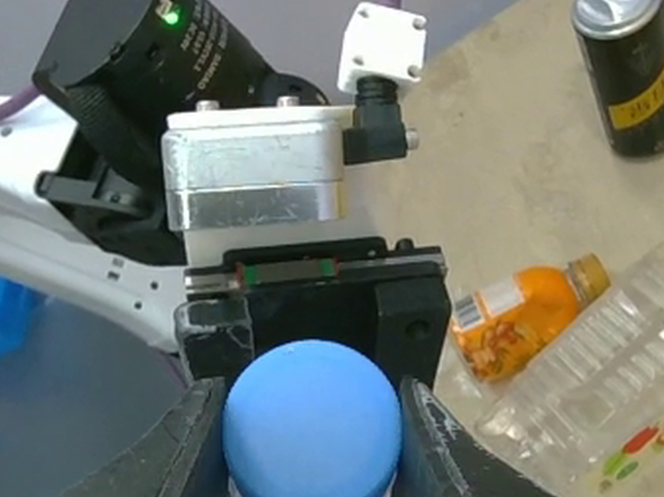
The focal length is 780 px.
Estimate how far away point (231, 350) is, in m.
0.222
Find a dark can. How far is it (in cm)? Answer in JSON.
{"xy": [619, 12], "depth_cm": 48.4}
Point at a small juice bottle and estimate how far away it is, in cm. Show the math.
Location: (507, 322)
Endpoints: (459, 350), (607, 276)
Size in the image = √((607 - 459)² + (350 - 276)²) = 165 px
Actual size ≈ 11.5 cm
Distance = focal length · actual size / size in the image = 780 · 11.5 / 165 = 54.4 cm
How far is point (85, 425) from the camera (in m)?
0.805
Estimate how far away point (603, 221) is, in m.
0.595
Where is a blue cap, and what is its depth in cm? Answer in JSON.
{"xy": [314, 432], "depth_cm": 13.0}
